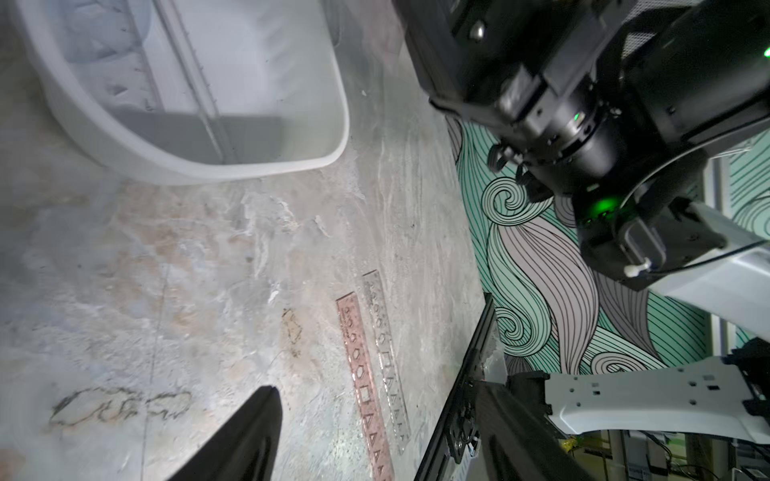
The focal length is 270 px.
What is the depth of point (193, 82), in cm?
18.6
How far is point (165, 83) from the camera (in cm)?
17.2
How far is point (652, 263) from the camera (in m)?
0.182
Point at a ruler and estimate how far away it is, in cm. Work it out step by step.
Position in the image: (373, 283)
Edge pixels: (370, 272), (405, 447)
Size in the image = √((405 - 370)² + (447 - 272)²) = 178 px
True size ≈ 21.0 cm
Distance = focal length × true size / size in the image = 270 × 21.0 / 178 = 31.9 cm
